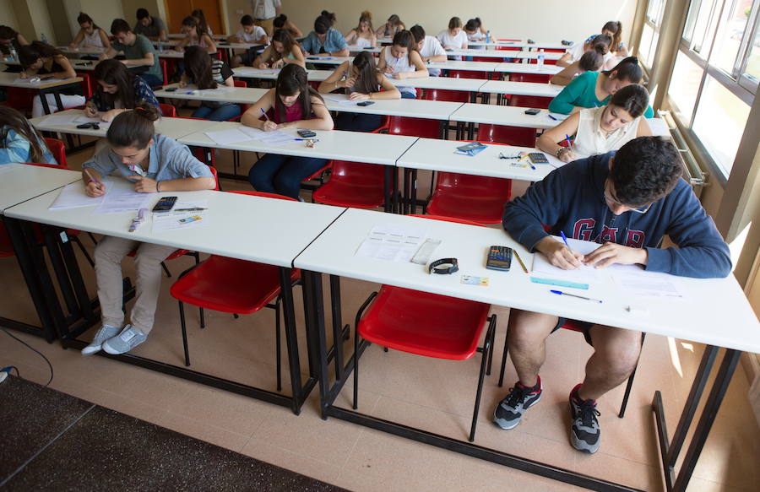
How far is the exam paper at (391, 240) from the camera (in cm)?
179.1
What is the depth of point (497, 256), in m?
1.664
